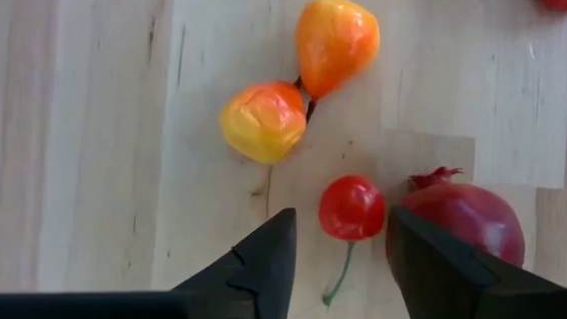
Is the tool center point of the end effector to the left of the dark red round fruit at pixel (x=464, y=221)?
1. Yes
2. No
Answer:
1.
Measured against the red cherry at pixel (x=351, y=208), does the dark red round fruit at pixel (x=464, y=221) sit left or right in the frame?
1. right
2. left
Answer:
1.
